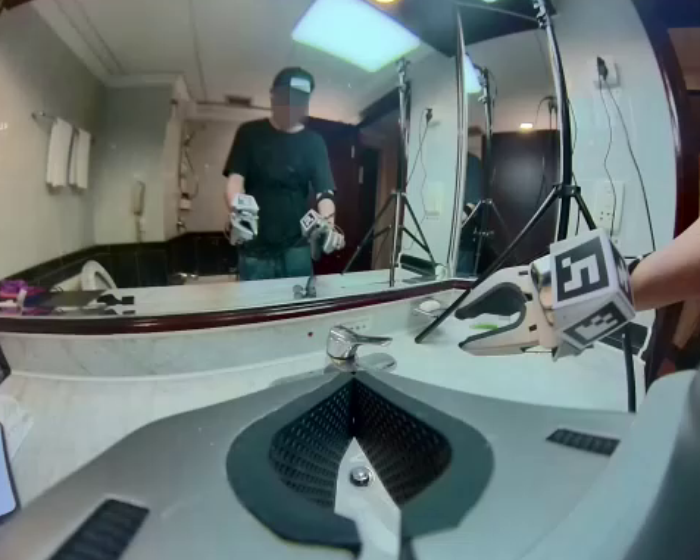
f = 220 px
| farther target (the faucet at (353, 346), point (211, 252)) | point (211, 252) |
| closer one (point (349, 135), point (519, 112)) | point (519, 112) |
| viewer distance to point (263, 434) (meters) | 0.059 |
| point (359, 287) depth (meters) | 0.970 |
